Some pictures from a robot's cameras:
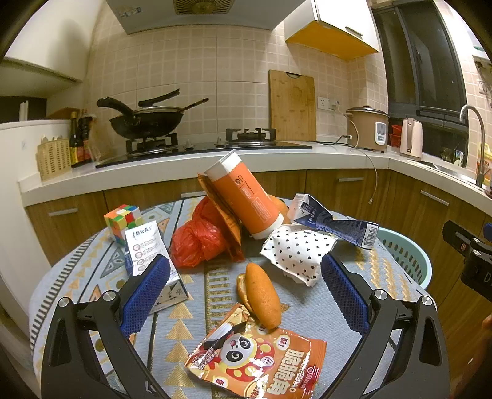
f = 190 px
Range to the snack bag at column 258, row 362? Around 12.0cm.
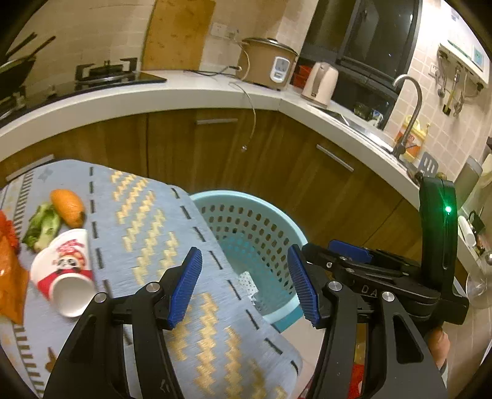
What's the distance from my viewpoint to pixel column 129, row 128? Around 32.9cm.
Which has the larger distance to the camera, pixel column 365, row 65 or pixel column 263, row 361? Pixel column 365, row 65.
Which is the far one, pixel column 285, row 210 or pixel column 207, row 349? Pixel column 285, row 210.
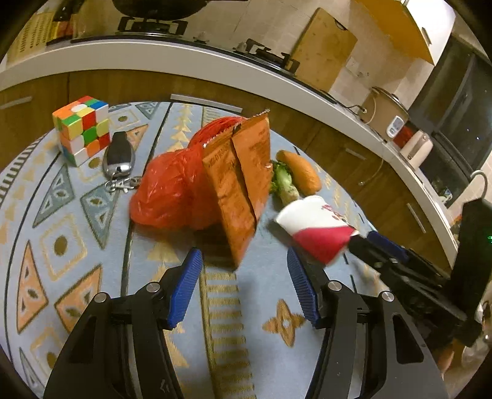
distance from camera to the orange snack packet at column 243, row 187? Around 12.2cm.
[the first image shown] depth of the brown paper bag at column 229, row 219 Around 23.0cm.
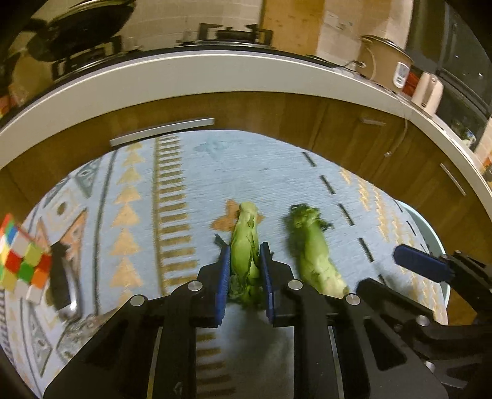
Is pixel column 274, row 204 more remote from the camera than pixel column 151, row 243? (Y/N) Y.
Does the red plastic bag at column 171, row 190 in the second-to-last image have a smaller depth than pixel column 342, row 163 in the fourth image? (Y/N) Y.
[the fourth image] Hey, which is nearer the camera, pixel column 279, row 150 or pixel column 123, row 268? Pixel column 123, row 268.
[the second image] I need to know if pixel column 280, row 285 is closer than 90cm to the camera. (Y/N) Y.
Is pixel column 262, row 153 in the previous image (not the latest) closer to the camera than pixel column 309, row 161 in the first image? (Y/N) Y.
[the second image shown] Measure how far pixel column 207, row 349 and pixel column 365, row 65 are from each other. Around 133.7cm.
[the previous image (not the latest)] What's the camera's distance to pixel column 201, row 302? Around 12.3cm.
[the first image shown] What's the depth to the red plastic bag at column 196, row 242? Around 23.0cm.
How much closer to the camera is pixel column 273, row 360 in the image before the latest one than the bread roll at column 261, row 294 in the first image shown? 5.7cm.
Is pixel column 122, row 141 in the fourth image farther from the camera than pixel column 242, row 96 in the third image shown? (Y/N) N.
